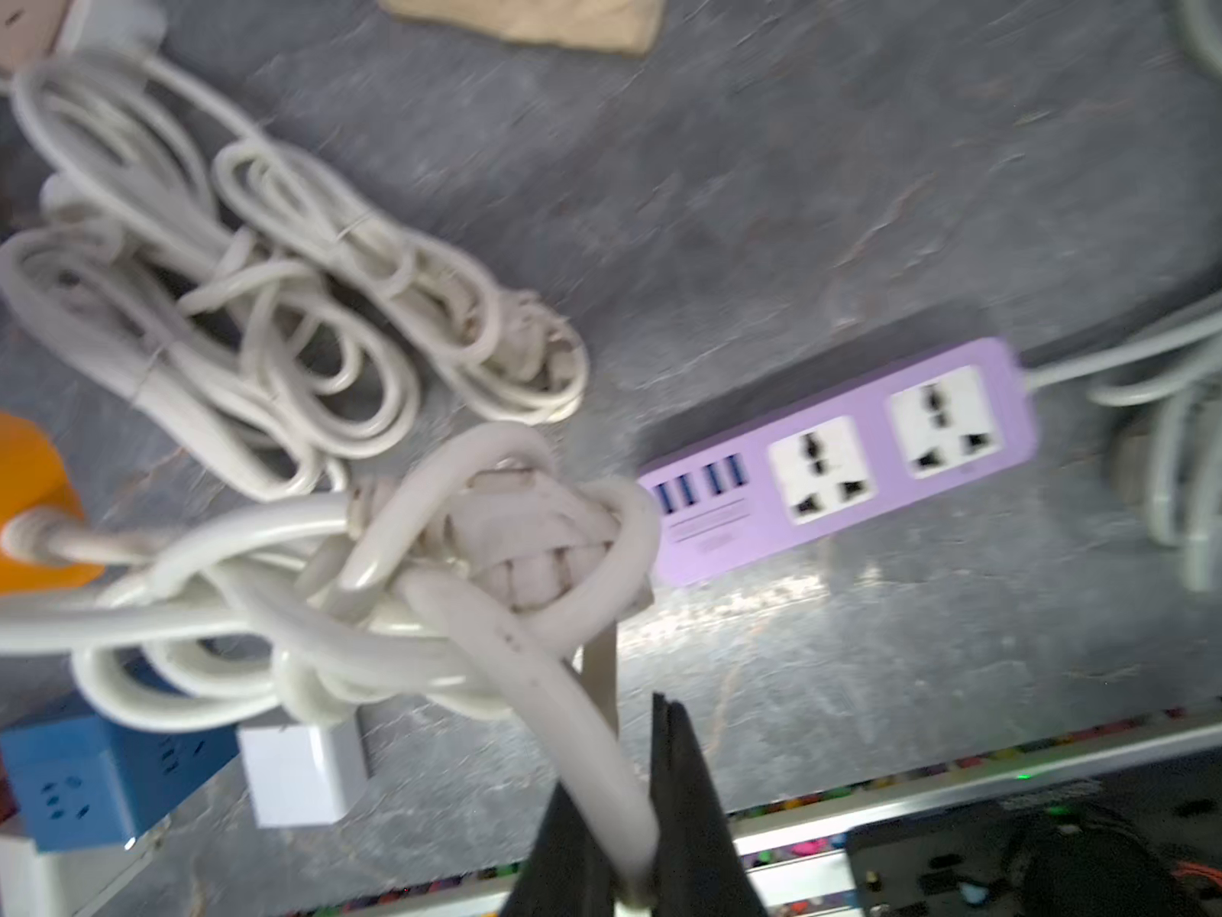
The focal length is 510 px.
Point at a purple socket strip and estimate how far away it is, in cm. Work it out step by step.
Pixel: (914, 431)
Edge pixels: (812, 400), (857, 523)
Size in the image = √((857 − 812)² + (523 − 400)²) = 131 px
Actual size ≈ 5.1 cm
Distance = focal length × actual size ÷ size in the image = 510 × 5.1 ÷ 131 = 19.9 cm
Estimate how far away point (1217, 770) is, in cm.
23.3
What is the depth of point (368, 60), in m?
0.244
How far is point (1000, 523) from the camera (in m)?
0.235
